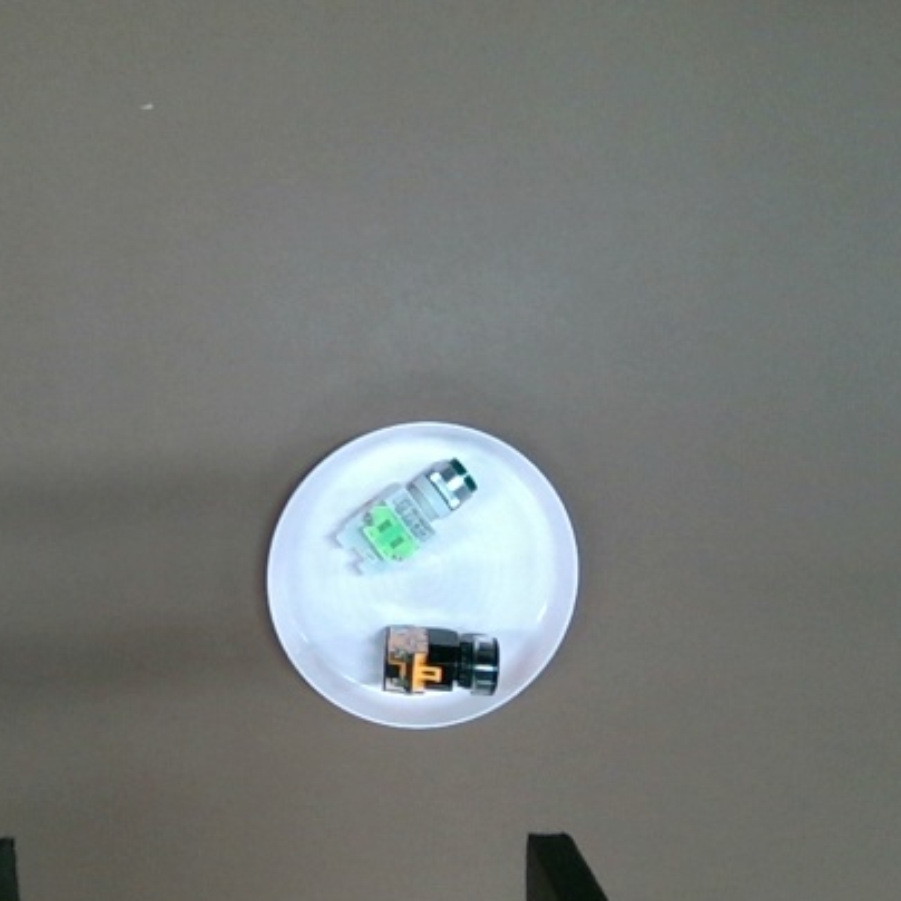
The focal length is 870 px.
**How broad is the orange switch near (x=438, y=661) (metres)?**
0.037

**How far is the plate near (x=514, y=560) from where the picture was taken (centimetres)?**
52.1

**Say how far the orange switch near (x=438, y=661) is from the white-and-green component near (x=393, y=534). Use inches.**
3.1

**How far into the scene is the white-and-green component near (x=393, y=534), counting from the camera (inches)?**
19.2

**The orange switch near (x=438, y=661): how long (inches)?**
2.6

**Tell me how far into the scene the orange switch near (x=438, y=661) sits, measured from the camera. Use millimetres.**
496

